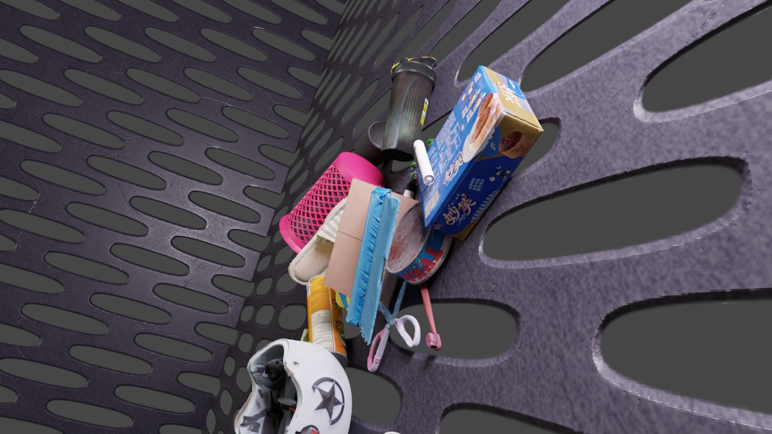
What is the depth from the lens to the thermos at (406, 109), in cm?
116.6
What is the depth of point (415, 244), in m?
0.864
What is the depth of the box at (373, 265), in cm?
89.8
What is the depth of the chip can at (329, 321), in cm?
115.7
